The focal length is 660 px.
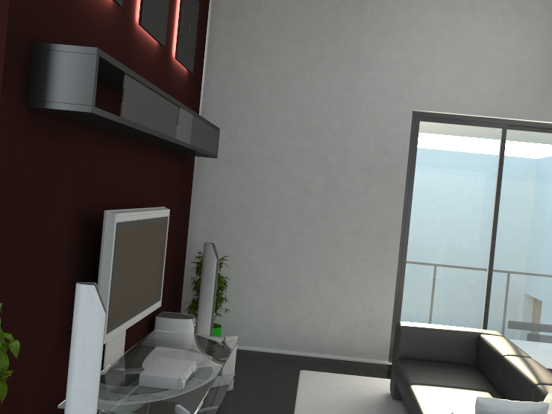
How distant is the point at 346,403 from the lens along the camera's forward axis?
5.49 metres

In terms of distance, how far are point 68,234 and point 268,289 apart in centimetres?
354

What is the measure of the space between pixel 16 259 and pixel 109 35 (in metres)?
1.62

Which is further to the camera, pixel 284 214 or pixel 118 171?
pixel 284 214

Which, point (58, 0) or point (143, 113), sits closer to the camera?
point (58, 0)

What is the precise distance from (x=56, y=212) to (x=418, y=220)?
4389 millimetres

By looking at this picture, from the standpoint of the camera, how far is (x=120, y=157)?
455 cm

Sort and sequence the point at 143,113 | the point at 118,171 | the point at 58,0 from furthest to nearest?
1. the point at 118,171
2. the point at 143,113
3. the point at 58,0

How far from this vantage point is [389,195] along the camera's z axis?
6.94 meters

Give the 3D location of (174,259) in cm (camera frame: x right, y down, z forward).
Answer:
(-100, 52, 658)

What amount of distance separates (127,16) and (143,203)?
4.87ft

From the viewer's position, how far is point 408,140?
272 inches

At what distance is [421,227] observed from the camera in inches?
277

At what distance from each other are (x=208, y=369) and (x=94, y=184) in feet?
4.97

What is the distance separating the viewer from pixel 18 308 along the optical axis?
322 cm

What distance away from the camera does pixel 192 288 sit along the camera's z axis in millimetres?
7108

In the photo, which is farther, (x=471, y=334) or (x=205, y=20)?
(x=205, y=20)

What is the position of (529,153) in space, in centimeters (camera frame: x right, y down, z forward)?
(271, -57, 695)

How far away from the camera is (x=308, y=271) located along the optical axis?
23.0 feet

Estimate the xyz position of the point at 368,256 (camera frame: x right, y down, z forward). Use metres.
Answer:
(0.98, 0.53, 6.97)

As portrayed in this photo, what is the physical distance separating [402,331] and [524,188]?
2.41 meters

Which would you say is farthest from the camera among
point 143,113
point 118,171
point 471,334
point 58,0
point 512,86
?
point 512,86

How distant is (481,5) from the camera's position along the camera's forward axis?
22.4 ft
